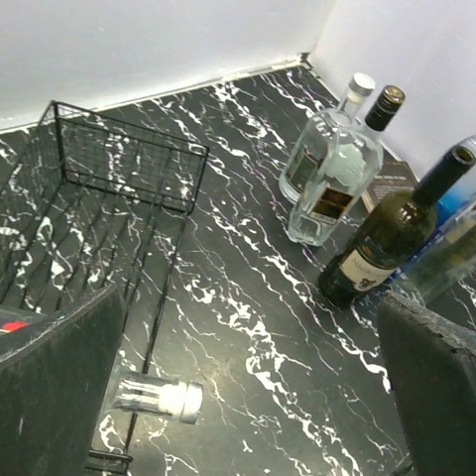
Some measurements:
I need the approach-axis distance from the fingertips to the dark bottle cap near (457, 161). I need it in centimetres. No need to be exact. roughly 26 cm
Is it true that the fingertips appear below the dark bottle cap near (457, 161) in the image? yes
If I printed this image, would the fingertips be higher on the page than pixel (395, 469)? yes
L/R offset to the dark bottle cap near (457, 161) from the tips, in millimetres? right 211 mm
